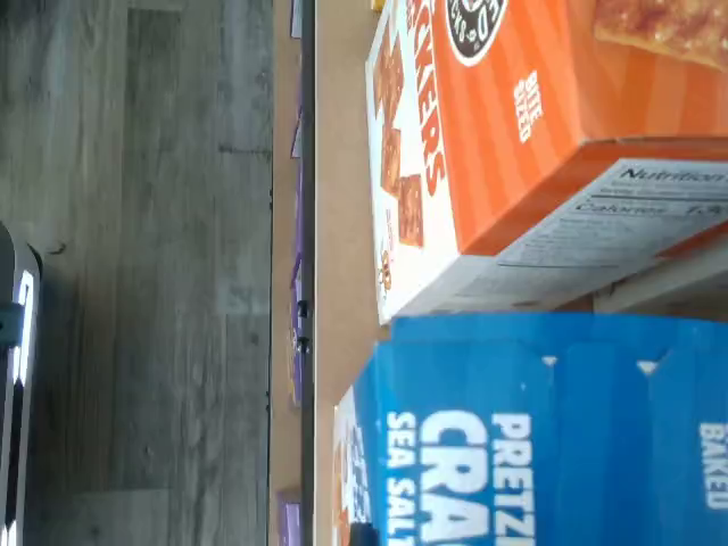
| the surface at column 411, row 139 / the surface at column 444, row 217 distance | 4.9 centimetres. |
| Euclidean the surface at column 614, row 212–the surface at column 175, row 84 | 105.7 centimetres. |
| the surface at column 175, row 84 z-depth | 110.9 centimetres. |
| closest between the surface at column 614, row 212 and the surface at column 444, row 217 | The surface at column 614, row 212. |
